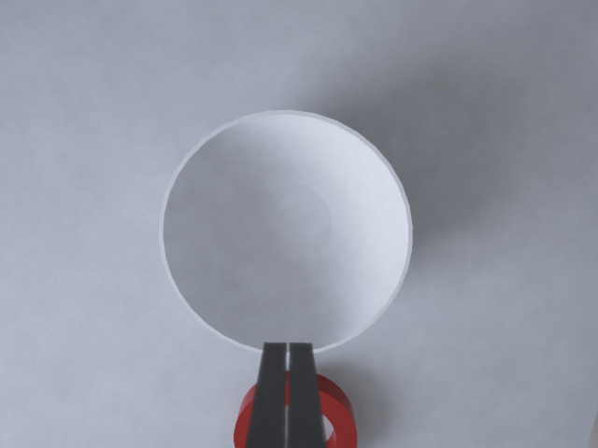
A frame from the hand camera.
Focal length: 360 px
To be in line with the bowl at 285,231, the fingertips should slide 0.4 centimeters to the left.
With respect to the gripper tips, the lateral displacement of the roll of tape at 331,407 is 3.7 centimeters to the right.
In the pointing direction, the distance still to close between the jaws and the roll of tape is 22.1 centimeters.
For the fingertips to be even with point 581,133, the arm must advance 20.0 centimeters.
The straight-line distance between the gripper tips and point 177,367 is 29.3 centimeters.
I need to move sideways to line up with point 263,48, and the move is 2.0 centimeters to the left.
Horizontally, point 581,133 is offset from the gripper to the right.
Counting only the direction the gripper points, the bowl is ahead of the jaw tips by 21.9 centimeters.
